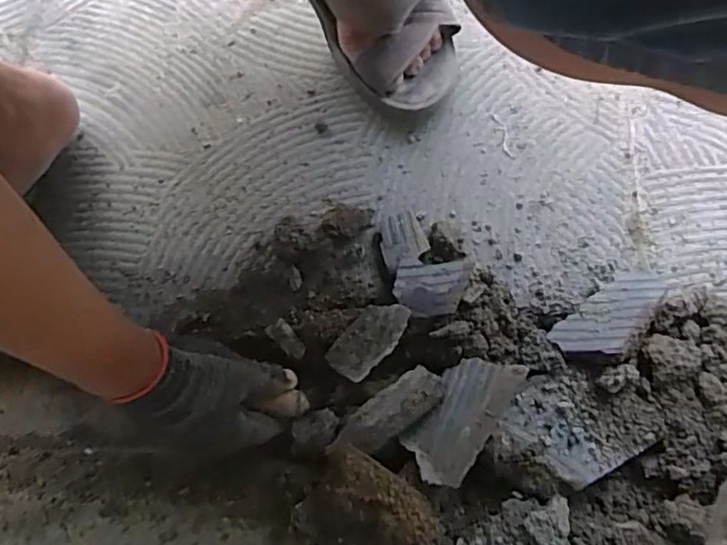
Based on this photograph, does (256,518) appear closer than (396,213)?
Yes

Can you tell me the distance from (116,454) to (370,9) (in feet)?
1.453

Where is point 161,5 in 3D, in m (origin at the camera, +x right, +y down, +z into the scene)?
(-0.207, -0.275, 0.638)

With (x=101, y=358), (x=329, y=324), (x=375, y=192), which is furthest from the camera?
(x=375, y=192)

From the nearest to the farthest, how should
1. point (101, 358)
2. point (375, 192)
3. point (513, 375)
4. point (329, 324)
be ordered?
point (101, 358), point (513, 375), point (329, 324), point (375, 192)

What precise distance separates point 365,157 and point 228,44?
0.617ft

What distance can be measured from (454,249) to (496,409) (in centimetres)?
14.7

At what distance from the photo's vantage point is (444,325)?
0.524 m

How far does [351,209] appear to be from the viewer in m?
0.556

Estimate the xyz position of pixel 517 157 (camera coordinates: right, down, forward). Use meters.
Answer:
(0.145, -0.108, 0.579)

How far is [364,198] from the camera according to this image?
576 millimetres

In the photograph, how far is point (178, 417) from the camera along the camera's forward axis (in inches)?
16.96

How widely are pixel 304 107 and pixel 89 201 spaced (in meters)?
0.222

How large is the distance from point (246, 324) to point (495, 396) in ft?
0.732

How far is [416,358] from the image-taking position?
530 mm

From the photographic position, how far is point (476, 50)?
2.010 feet

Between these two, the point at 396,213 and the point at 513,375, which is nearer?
the point at 513,375

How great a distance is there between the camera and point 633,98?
0.588 meters

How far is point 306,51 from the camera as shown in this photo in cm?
61.7

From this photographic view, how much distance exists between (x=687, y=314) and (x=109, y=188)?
0.531 metres

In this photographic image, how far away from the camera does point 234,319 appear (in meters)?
0.549

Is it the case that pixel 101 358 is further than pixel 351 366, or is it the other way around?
pixel 351 366

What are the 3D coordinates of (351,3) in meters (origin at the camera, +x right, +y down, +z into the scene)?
(-0.010, -0.234, 0.537)
